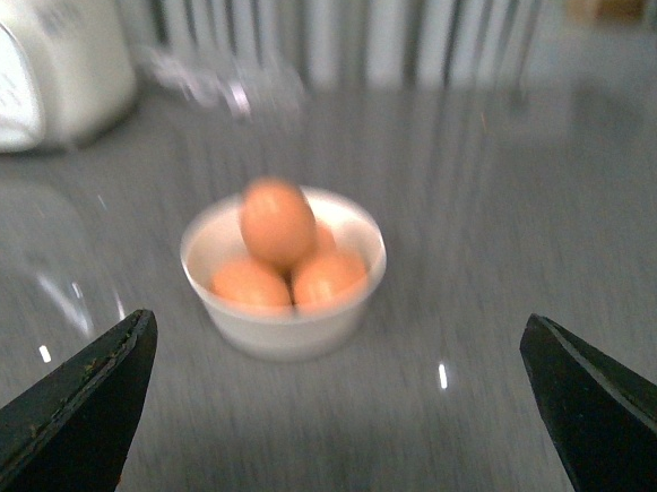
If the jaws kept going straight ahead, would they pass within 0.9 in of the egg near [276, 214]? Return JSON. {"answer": false}
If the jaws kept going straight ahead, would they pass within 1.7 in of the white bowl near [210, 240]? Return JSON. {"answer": false}
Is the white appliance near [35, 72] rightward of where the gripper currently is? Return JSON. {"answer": false}
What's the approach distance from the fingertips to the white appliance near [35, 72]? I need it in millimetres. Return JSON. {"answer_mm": 366}
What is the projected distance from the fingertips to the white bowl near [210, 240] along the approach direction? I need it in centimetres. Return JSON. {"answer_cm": 17}
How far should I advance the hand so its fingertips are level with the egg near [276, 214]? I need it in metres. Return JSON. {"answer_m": 0.14}
